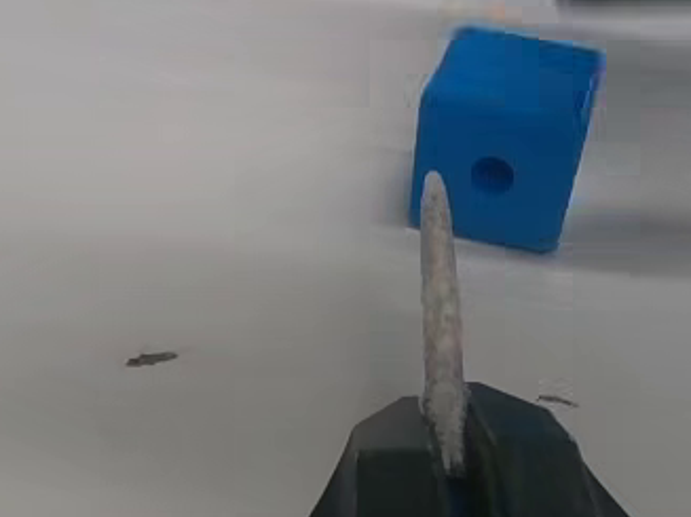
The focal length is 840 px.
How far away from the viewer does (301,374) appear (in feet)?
0.417

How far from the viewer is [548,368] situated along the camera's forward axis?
0.130 metres

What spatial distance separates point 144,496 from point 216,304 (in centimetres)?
3.9

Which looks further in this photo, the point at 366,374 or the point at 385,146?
the point at 385,146

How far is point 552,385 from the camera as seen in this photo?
12.7cm

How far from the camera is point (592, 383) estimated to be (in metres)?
0.128

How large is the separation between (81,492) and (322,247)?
2.47 inches

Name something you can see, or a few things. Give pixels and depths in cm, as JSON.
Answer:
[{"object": "blue block", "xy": [510, 136], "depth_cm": 14.3}]

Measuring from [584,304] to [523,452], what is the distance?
0.075 metres

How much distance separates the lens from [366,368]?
12.8 centimetres

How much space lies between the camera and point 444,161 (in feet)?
0.490

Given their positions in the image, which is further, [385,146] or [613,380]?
[385,146]

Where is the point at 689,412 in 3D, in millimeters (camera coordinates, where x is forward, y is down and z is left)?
(123, 23, -52)

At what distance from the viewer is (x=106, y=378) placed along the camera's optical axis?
0.412 ft

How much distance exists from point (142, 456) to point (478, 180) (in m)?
0.076

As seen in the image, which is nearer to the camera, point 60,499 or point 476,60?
point 60,499

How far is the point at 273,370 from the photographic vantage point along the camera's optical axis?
12.8 cm

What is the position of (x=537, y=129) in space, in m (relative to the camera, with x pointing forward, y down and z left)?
(0.141, -0.021, -0.032)
